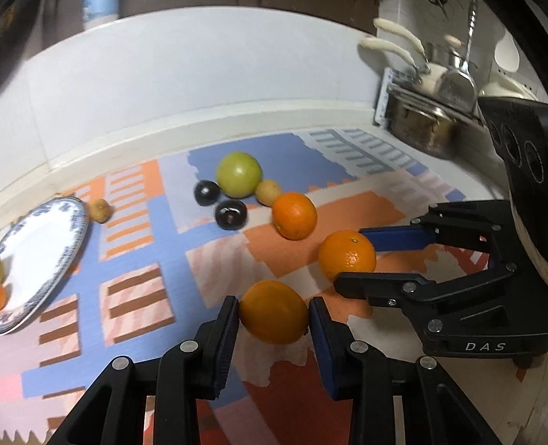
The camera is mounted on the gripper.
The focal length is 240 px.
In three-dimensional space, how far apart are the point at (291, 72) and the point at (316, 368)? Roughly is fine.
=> 46 centimeters.
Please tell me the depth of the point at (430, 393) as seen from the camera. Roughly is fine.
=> 5 centimeters.
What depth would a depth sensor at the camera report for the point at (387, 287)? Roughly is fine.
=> 12 centimeters.
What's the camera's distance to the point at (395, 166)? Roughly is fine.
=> 36 centimeters.
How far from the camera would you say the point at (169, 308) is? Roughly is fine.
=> 15 centimeters.
